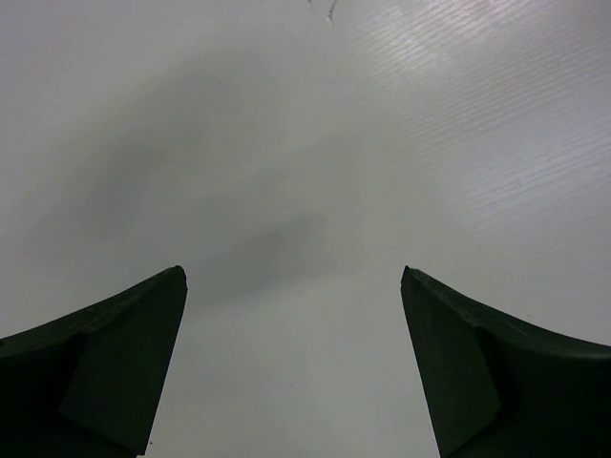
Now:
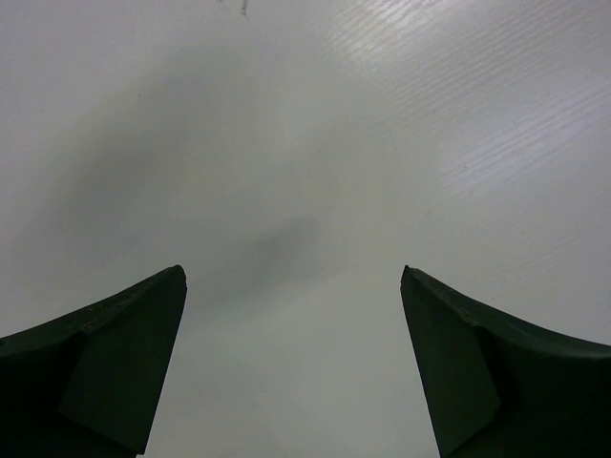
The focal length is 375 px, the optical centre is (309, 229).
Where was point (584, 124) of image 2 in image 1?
out of view
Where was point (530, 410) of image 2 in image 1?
on the gripper
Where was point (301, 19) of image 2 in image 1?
[384, 27]
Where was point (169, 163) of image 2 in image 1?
[237, 150]
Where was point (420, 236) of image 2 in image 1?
[467, 246]
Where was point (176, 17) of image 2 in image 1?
[266, 13]
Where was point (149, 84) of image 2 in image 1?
[231, 73]
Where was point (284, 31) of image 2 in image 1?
[366, 36]
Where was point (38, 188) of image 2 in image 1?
[109, 162]
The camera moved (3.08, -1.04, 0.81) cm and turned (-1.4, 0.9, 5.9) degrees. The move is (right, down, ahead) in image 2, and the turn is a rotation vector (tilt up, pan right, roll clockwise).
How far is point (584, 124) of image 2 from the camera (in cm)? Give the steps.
In image 1: out of view, so can't triangulate
Depth: about 22.6 cm
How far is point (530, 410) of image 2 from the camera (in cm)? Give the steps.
In image 1: it moves with the camera, so can't triangulate
Depth: about 6.5 cm
